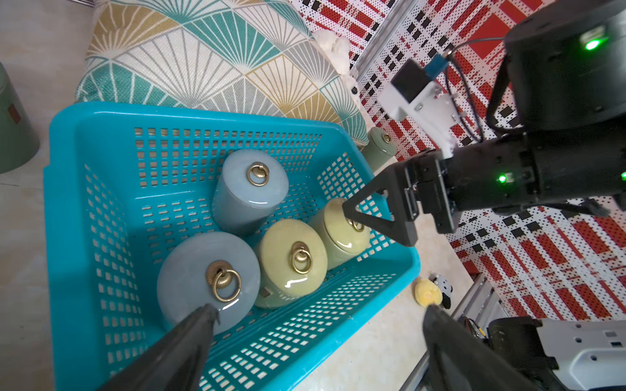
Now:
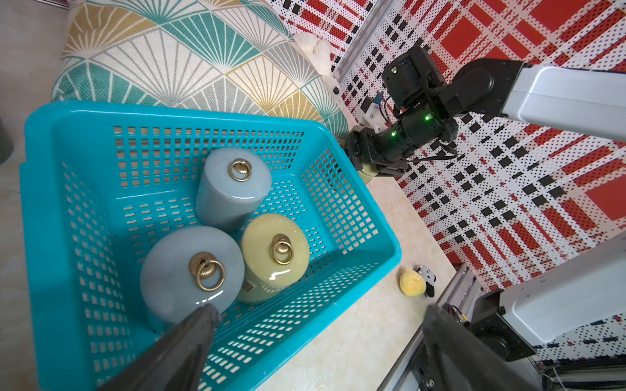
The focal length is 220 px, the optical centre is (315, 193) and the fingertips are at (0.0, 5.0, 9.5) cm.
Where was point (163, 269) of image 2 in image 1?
[179, 276]
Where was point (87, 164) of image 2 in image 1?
[108, 164]
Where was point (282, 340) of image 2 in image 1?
[298, 355]
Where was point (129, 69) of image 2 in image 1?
[151, 70]
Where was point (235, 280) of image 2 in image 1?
[251, 289]
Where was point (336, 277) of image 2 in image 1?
[350, 285]
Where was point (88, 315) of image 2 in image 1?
[104, 307]
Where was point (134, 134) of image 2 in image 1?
[154, 135]
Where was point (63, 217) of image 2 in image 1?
[83, 219]
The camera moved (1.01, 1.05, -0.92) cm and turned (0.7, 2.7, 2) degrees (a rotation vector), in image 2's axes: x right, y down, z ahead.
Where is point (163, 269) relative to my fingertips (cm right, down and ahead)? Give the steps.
Same point in image 1: (179, 276)
Lens distortion: small
Corrected for the turn = (179, 276) rotated by (-0.7, -2.7, -2) degrees = (167, 287)
Disparity in y = 287 - 269 = 18 px
Pixels from centre = 287 - 193 = 94 px
Depth = (focal length * move down - pixels from centre * move ahead) / disparity = (220 * 1.05 - 94 * (-0.92)) / 18 = (231 - (-86.48)) / 18 = 317.48 / 18 = 17.6 cm
Right of the camera ~ -12.2 cm
Down from the camera ~ 5.8 cm
From the fingertips = (right, down, depth) - fingertips = (-12.2, 5.8, 17.6) - (0.0, 5.0, 9.5) = (-12.2, 0.8, 8.1) cm
Would the fingertips close on that exact spot? no
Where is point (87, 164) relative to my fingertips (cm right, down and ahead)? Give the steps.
Same point in image 1: (108, 164)
Lens distortion: small
Corrected for the turn = (108, 164) rotated by (-0.7, -2.7, -2) degrees = (87, 173)
Disparity in y = 173 - 164 = 9 px, too small to triangulate
Depth by eye ~ 21.5 cm
Right of the camera ~ -22.4 cm
Down from the camera ~ -2.6 cm
From the fingertips = (right, down, depth) - fingertips = (-22.4, -2.6, 21.5) - (0.0, 5.0, 9.5) = (-22.4, -7.6, 12.0) cm
Would the fingertips close on that exact spot? no
